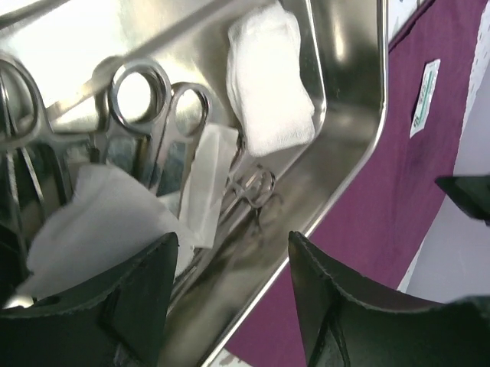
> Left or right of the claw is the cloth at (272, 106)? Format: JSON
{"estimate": "right"}
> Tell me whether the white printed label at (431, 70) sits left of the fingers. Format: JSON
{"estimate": false}
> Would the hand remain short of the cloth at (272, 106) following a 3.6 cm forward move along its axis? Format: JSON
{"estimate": true}
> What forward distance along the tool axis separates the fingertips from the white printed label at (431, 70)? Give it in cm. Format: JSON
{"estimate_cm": 27.2}
